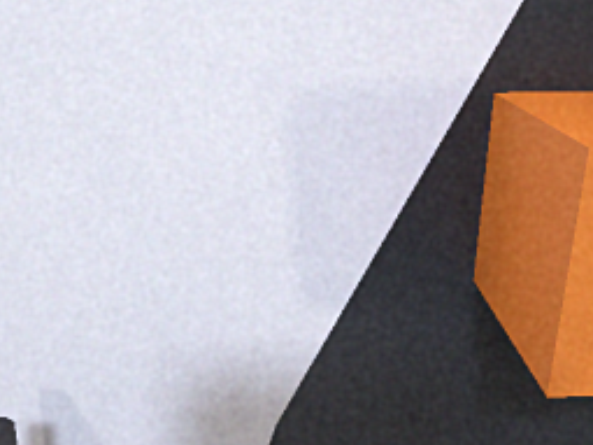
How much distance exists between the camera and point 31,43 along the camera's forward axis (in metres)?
0.105

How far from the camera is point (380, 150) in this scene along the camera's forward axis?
4.49 inches

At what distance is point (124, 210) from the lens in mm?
117

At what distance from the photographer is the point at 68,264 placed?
0.120 meters

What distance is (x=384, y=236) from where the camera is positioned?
0.394ft

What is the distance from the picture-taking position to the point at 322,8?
0.344ft

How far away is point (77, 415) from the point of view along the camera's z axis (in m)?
0.133
